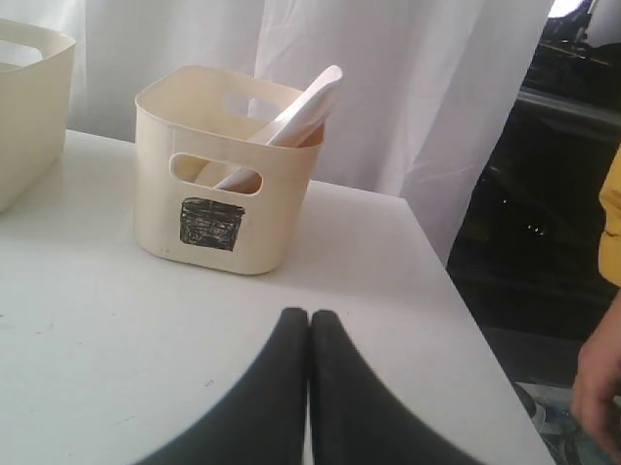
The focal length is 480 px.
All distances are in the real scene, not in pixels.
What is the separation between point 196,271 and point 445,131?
1.639 feet

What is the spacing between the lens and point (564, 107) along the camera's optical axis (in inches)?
55.40

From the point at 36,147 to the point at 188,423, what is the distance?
1.123 feet

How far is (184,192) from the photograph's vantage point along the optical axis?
416mm

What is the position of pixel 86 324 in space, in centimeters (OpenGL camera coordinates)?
(-17.2, -7.1, -37.6)

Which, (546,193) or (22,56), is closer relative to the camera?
(22,56)

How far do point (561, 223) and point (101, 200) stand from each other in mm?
2210

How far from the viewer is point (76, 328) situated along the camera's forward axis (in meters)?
0.370

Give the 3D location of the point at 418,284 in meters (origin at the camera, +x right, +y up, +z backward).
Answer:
(0.121, -0.059, -0.545)

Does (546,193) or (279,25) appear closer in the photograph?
(279,25)

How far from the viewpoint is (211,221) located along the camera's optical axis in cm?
43.5

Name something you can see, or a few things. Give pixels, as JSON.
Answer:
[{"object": "square bin", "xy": [221, 175]}]

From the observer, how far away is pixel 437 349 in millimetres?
452

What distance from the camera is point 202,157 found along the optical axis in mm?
393

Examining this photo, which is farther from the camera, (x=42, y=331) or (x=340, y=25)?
(x=340, y=25)

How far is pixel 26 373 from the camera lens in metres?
0.326

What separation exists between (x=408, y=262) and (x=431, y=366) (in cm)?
17.6

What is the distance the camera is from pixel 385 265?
56.7 cm
